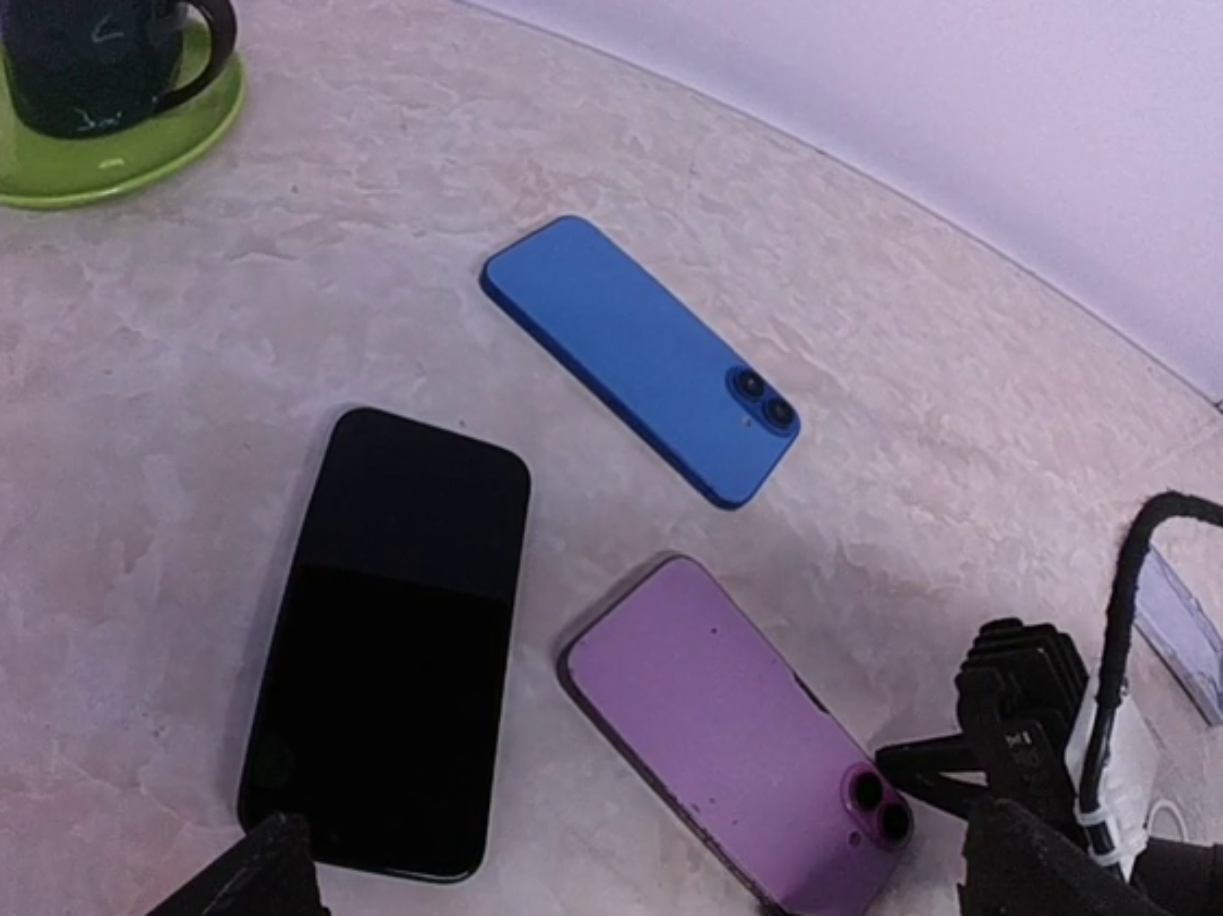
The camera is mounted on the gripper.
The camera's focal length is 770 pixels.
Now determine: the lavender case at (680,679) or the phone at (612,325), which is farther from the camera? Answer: The phone is more distant.
